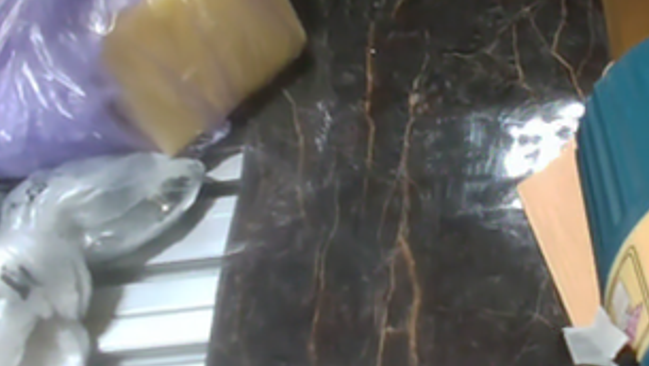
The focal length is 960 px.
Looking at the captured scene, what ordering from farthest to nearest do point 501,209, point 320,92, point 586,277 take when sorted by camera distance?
point 320,92
point 501,209
point 586,277

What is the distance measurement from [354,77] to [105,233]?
0.477 ft

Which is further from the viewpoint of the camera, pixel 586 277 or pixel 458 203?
pixel 458 203

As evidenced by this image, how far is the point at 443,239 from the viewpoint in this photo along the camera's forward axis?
0.436 metres

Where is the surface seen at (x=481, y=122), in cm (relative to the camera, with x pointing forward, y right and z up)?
(46.4, 7.6, 2.9)

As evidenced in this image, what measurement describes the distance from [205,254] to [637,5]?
9.28 inches

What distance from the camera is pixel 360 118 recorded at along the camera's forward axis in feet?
1.618

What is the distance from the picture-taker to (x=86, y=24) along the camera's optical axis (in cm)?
45.1

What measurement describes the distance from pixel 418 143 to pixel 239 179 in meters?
0.094

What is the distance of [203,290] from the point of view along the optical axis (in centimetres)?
46.8

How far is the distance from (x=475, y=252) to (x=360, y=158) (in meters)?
0.083

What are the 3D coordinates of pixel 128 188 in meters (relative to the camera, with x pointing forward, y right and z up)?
(0.473, -0.091, -0.002)

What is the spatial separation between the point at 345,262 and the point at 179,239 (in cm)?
9.1

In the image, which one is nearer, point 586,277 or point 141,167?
point 586,277

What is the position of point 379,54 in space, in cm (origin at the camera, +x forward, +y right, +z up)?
(51.3, 2.9, 6.9)

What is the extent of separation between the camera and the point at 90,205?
0.466 m

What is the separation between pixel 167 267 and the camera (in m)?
0.484

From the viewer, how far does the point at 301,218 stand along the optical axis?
47.1 cm

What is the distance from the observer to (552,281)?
0.405m

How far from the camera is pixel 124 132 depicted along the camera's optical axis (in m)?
0.473

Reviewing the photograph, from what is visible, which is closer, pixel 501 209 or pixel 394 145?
pixel 501 209

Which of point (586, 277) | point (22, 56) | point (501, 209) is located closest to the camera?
point (586, 277)

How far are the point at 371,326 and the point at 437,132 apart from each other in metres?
0.104
